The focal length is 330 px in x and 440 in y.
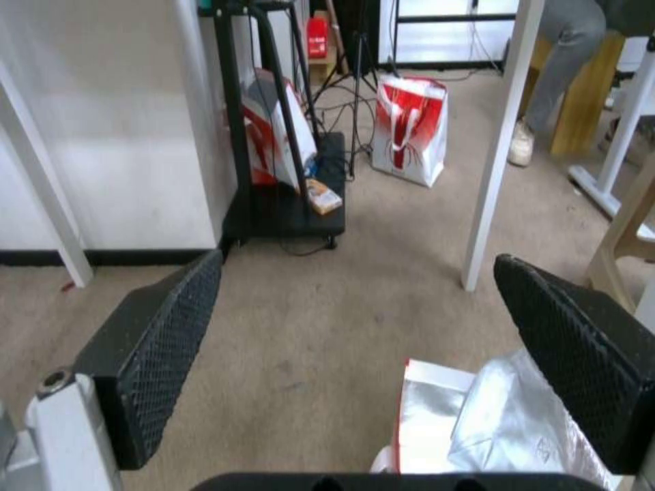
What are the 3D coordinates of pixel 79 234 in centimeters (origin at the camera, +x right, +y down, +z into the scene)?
(-82.0, -3.4, 106.4)

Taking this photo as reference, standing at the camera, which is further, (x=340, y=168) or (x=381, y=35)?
(x=381, y=35)

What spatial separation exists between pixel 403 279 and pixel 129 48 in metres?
0.899

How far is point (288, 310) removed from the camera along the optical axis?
38.23 inches

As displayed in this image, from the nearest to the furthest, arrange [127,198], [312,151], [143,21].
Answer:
1. [143,21]
2. [127,198]
3. [312,151]

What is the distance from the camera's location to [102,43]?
32.08 inches

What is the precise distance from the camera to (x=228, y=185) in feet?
3.911

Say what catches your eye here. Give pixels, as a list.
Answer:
- bag (492, 415)

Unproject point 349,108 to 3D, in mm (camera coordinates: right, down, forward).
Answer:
(121, -665, 2105)

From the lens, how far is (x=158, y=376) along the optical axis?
8.0 centimetres

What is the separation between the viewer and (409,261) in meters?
1.116

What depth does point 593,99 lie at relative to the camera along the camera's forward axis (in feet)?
5.146

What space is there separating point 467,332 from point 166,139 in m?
0.932

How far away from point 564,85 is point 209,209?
1510 millimetres

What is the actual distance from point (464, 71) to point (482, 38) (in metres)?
0.222

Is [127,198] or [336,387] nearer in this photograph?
[336,387]

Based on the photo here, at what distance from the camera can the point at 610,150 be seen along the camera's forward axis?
4.132 feet

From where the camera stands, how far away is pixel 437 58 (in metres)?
2.722
